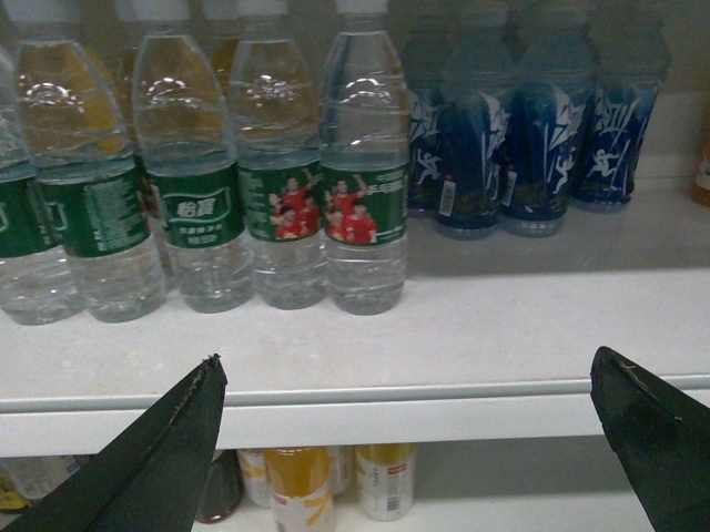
**Question:** Compute the depth of the surface at <343, 256> in camera coordinates. In m, please. Round it.
**Answer:** The surface at <343, 256> sits about 0.33 m away.

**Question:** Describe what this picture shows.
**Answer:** Between two dark gripper fingers, a white shelf holds clear green-labelled bottles on the left and blue bottles further back, with more drinks on the shelf below.

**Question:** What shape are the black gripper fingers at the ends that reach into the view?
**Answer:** Tapered, narrowing to blunt tips

**Question:** Depth-wise, the surface at <91, 193> or the blue-labelled bottles located at <521, 145>: which comes first?
**Answer:** Going with the surface at <91, 193>.

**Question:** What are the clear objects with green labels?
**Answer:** They are plastic bottles of water.

**Question:** Is the surface at <101, 375> or the surface at <574, 204> the nearer one?
**Answer:** The surface at <101, 375> is in front.

